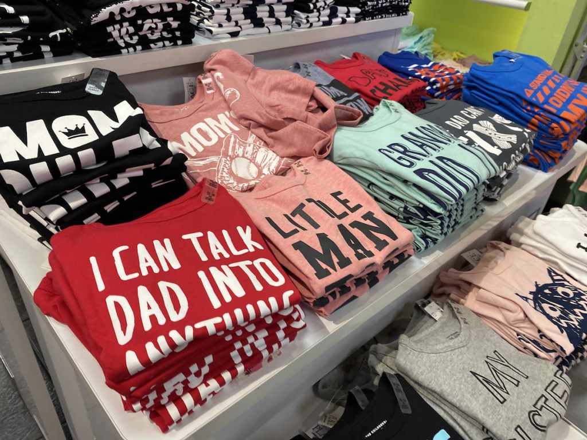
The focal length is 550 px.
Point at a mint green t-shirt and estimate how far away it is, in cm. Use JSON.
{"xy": [411, 157], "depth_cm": 74.2}
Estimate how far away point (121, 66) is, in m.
0.762
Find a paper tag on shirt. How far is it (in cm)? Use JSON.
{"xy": [399, 394], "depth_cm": 71.7}
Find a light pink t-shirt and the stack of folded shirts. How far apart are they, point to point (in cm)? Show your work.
Light pink t-shirt: pixel (249, 122), depth ≈ 82.3 cm
Stack of folded shirts: pixel (172, 301), depth ≈ 54.3 cm
Difference across the image ≈ 23.5 cm
Depth difference = 82.3 - 54.3 = 28.0 cm
Total distance = √(difference across the image² + depth difference²) = √(23.5² + 28.0²) = 36.6 cm
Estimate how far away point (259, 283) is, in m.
0.581
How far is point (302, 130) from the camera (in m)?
0.793
